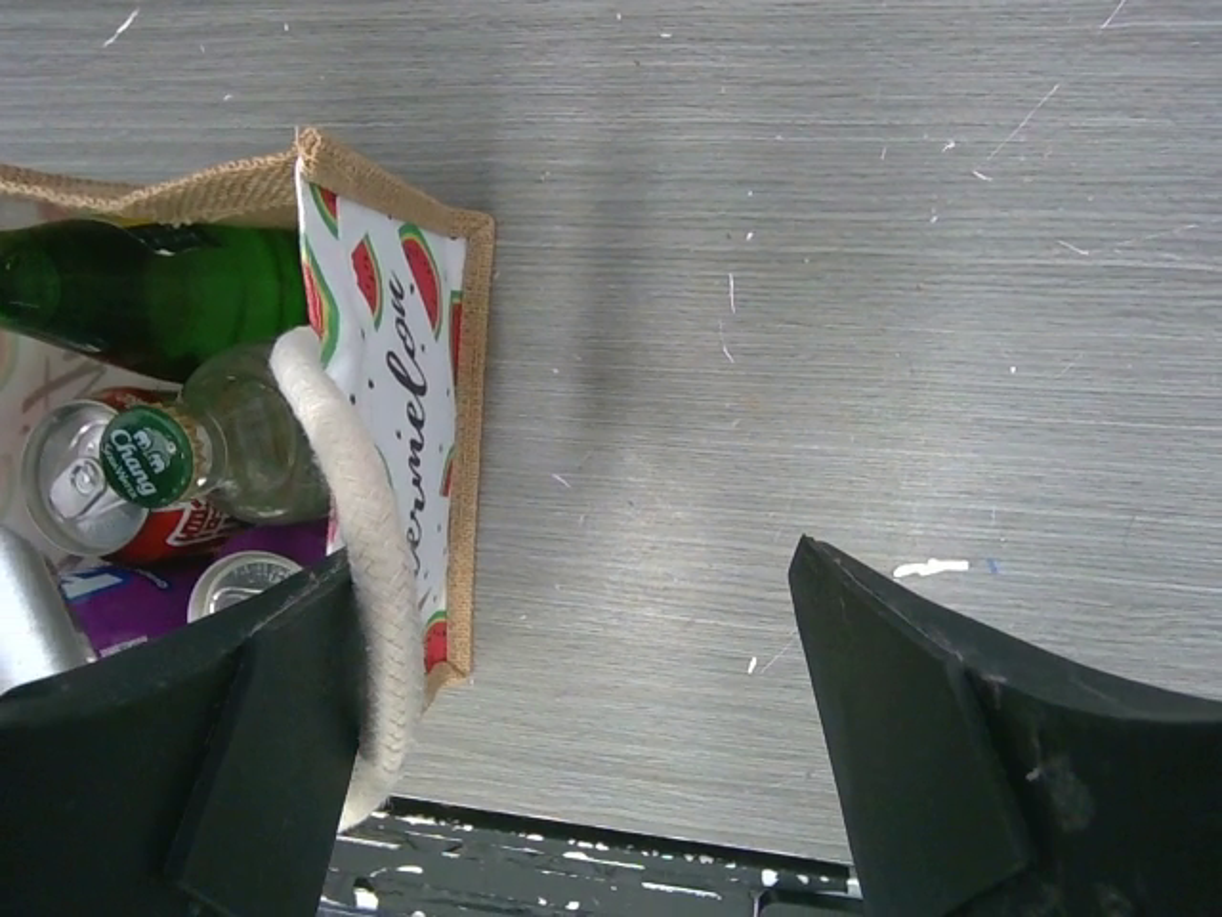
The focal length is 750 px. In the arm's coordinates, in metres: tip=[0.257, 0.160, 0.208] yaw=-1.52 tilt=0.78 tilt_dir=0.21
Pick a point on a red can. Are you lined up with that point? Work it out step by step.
Red can: at (83, 516)
Going straight down, the gripper lands at: (665, 460)
Gap right in the picture: about -0.194 m
Gap up in the picture: about -0.010 m
Picture right, in the arm's axes = (cos(yaw), sin(yaw)) = (cos(-1.52), sin(-1.52)) = (0.051, -0.999)
Picture up, in the arm's axes = (-sin(yaw), cos(yaw)) = (0.999, 0.051)
Move = gap right * picture right + gap up * picture up = -0.194 * (0.051, -0.999) + (-0.010) * (0.999, 0.051) = (-0.020, 0.193) m
New position = tip + move = (0.257, 0.160) + (-0.020, 0.193) = (0.237, 0.353) m
Length of the move = sqrt((-0.020)^2 + 0.193^2) = 0.194 m
Lined up (within 0.02 m)? 0.194 >= 0.02, so no
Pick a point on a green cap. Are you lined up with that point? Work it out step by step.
Green cap: at (146, 444)
Going straight down, the gripper lands at: (665, 460)
Gap right in the picture: about -0.121 m
Gap up in the picture: about 0.019 m
Picture right, in the arm's axes = (cos(yaw), sin(yaw)) = (cos(-1.52), sin(-1.52)) = (0.051, -0.999)
Picture up, in the arm's axes = (-sin(yaw), cos(yaw)) = (0.999, 0.051)
Move = gap right * picture right + gap up * picture up = -0.121 * (0.051, -0.999) + 0.019 * (0.999, 0.051) = (0.013, 0.122) m
New position = tip + move = (0.257, 0.160) + (0.013, 0.122) = (0.270, 0.282) m
Length of the move = sqrt(0.013^2 + 0.122^2) = 0.123 m
Lined up (within 0.02 m)? 0.123 >= 0.02, so no
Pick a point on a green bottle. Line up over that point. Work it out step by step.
Green bottle: at (155, 297)
Going straight down, the gripper lands at: (665, 460)
Gap right in the picture: about -0.151 m
Gap up in the picture: about 0.063 m
Picture right, in the arm's axes = (cos(yaw), sin(yaw)) = (cos(-1.52), sin(-1.52)) = (0.051, -0.999)
Picture up, in the arm's axes = (-sin(yaw), cos(yaw)) = (0.999, 0.051)
Move = gap right * picture right + gap up * picture up = -0.151 * (0.051, -0.999) + 0.063 * (0.999, 0.051) = (0.055, 0.154) m
New position = tip + move = (0.257, 0.160) + (0.055, 0.154) = (0.312, 0.314) m
Length of the move = sqrt(0.055^2 + 0.154^2) = 0.164 m
Lined up before the move (within 0.02 m)? 0.164 >= 0.02, so no
